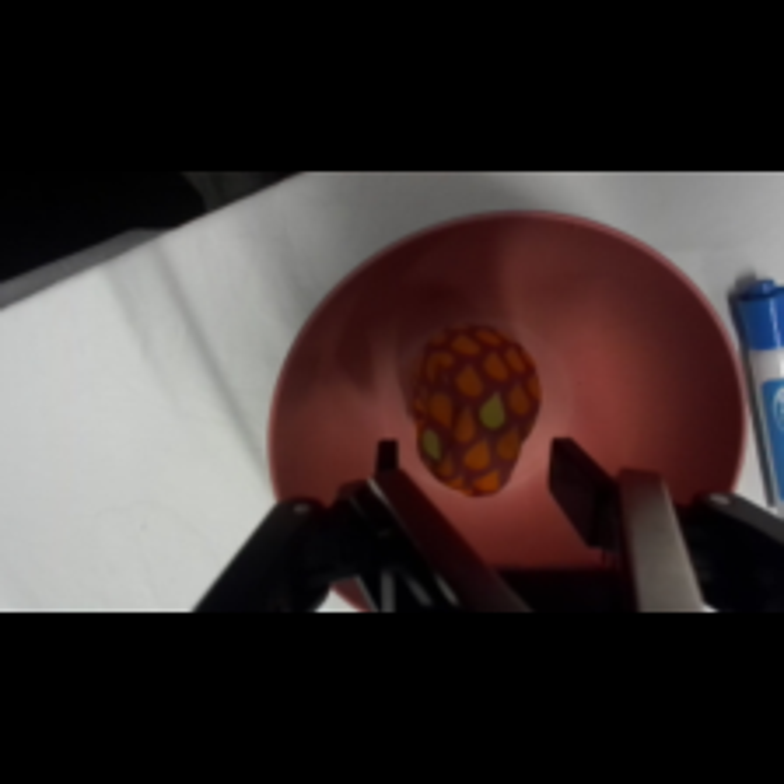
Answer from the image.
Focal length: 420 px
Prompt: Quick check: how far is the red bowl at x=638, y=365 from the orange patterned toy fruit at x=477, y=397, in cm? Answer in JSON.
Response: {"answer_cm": 7.7}

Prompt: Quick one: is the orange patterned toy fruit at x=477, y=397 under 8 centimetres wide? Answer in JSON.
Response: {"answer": true}

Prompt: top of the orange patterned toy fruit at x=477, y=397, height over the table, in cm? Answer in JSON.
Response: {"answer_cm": 6.2}

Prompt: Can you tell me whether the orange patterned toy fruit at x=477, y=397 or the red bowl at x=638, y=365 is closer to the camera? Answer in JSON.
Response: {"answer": "orange patterned toy fruit"}

